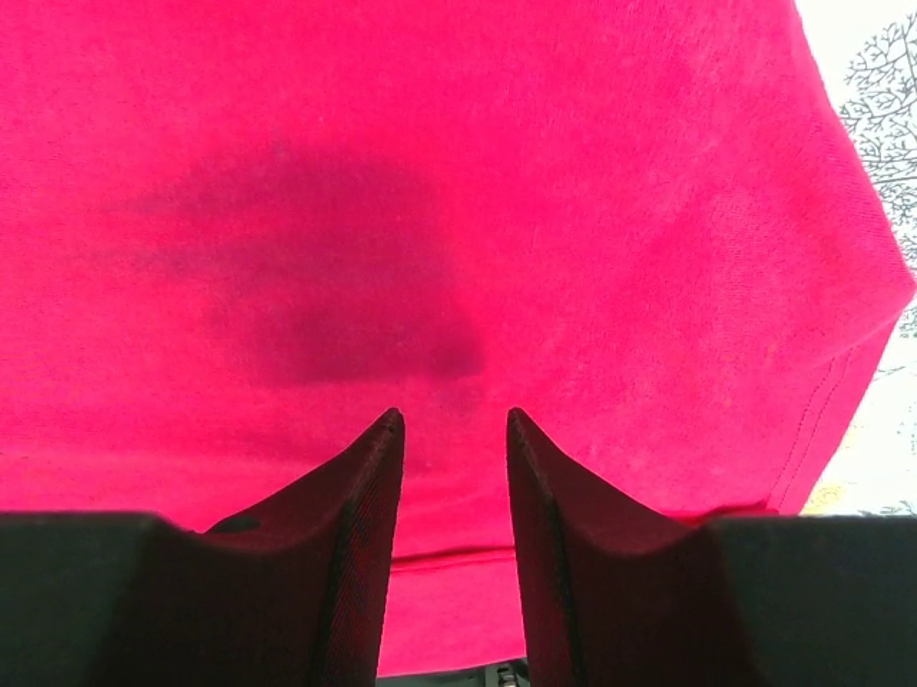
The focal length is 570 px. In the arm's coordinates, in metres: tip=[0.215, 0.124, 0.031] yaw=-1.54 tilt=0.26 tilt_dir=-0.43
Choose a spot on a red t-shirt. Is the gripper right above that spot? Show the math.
Red t-shirt: at (291, 221)
Going straight down, the gripper lands at: (446, 372)
Offset right in the picture ≈ -0.036 m
Offset up in the picture ≈ 0.050 m
Picture right, in the arm's axes = (cos(yaw), sin(yaw)) = (cos(-1.54), sin(-1.54)) = (0.031, -1.000)
Picture up, in the arm's axes = (-sin(yaw), cos(yaw)) = (1.000, 0.031)
Move = offset right × picture right + offset up × picture up = -0.036 × (0.031, -1.000) + 0.050 × (1.000, 0.031) = (0.049, 0.038) m
Goal = tip + move = (0.215, 0.124) + (0.049, 0.038) = (0.264, 0.162) m
Length of the move = √(0.049² + 0.038²) = 0.062 m
Lined up (within 0.02 m)? 0.062 ≥ 0.02, so no
